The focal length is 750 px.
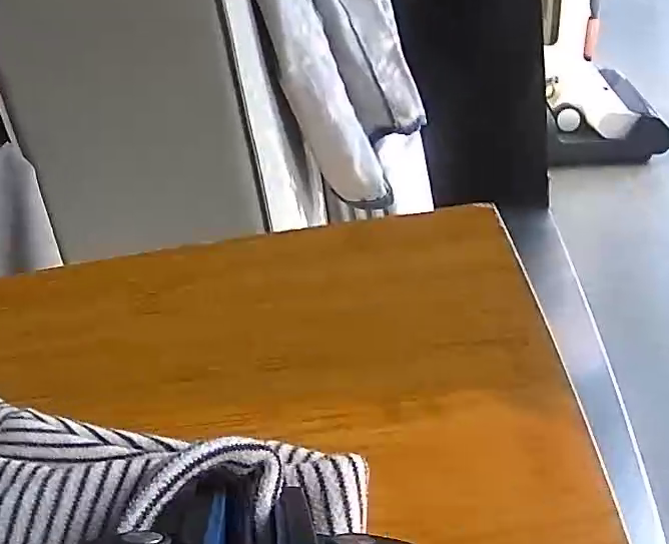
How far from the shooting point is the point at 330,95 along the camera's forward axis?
79.4 centimetres

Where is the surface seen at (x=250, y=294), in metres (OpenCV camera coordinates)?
(-0.031, 0.008, 0.273)

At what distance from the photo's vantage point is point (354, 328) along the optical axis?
9.83 inches

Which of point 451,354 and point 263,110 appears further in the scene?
point 263,110

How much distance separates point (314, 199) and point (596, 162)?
0.859 metres

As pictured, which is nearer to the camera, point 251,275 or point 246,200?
point 251,275

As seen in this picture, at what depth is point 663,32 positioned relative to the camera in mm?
2237

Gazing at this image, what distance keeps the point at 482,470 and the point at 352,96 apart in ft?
2.553

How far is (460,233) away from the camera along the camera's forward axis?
28.9cm

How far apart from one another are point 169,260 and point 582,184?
1256mm

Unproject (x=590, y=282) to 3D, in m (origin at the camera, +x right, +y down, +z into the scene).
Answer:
(0.412, 0.011, 1.155)

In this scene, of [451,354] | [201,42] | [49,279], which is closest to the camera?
[451,354]

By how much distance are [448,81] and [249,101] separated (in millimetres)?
559

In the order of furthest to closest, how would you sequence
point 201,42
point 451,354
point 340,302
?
point 201,42 > point 340,302 > point 451,354

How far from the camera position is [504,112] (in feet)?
3.919

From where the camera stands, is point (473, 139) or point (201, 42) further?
point (473, 139)

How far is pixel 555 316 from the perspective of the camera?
108.9 cm

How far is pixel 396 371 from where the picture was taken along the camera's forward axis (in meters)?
0.229

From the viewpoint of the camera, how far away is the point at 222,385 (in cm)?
23.4

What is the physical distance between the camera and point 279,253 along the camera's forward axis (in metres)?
0.295

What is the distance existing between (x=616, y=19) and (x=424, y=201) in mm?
1711

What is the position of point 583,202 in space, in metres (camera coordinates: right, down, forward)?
(0.469, -0.133, 1.353)

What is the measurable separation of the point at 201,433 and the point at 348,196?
0.688m
